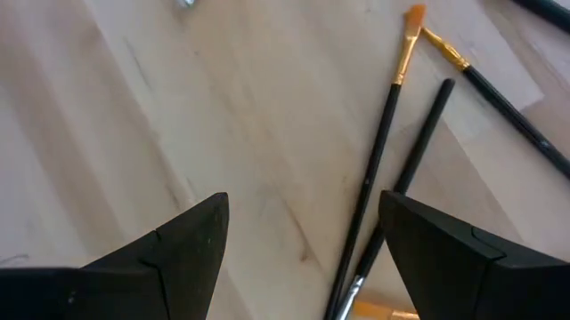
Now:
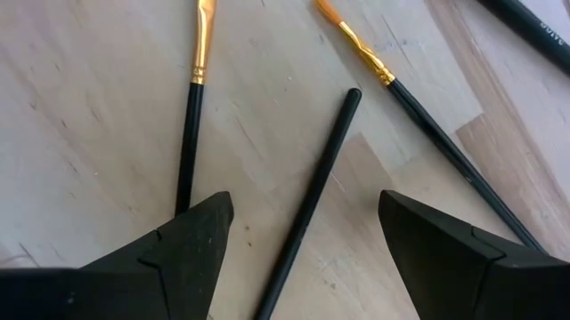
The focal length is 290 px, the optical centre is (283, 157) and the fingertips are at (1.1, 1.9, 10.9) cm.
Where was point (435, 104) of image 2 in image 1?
[502, 88]
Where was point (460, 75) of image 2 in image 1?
[520, 66]
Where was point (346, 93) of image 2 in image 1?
[442, 83]
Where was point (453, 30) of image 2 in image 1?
[511, 33]
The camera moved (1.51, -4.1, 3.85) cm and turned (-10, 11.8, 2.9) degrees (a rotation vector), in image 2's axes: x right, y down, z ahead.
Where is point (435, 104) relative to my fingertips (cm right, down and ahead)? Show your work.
In image 1: (502, 88)
Lens distortion: small
Without the rotation = (502, 88) rotated by (10, -11.8, -2.9) degrees = (424, 35)
Disparity in y = 35 - 104 = -69 px
Pixels from centre = 35 - 157 = -122 px
Depth = (focal length * move down - pixels from centre * move ahead) / disparity = (290 * (-4.1) - (-122) * 3.85) / (-69) = (-1189 - (-469.7)) / (-69) = -719.3 / (-69) = 10.4 cm
Right of the camera = (x - centre x) * depth / focal length = (435 - 283) * 10.4 / 290 = 5.5 cm
Down from the camera = (y - centre y) * depth / focal length = (104 - 157) * 10.4 / 290 = -1.9 cm
Offset = (right, down, depth) - fingertips = (5.5, -1.9, 10.4) - (1.1, 1.9, 10.9) = (4.4, -3.8, -0.5) cm
Is that point where the fingertips would close? no
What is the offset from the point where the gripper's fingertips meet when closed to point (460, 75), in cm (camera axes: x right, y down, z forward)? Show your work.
In image 1: (520, 66)
Lens distortion: small
Without the rotation = (520, 66) rotated by (10, -11.8, -2.9) degrees = (440, 13)
Disparity in y = 13 - 75 = -62 px
Pixels from centre = 13 - 157 = -144 px
Depth = (focal length * move down - pixels from centre * move ahead) / disparity = (290 * (-4.1) - (-144) * 3.85) / (-62) = (-1189 - (-554.4)) / (-62) = -634.6 / (-62) = 10.2 cm
Right of the camera = (x - centre x) * depth / focal length = (460 - 283) * 10.2 / 290 = 6.2 cm
Down from the camera = (y - centre y) * depth / focal length = (75 - 157) * 10.2 / 290 = -2.9 cm
Offset = (right, down, depth) - fingertips = (6.2, -2.9, 10.2) - (1.1, 1.9, 10.9) = (5.1, -4.8, -0.7) cm
Is that point where the fingertips would close? no
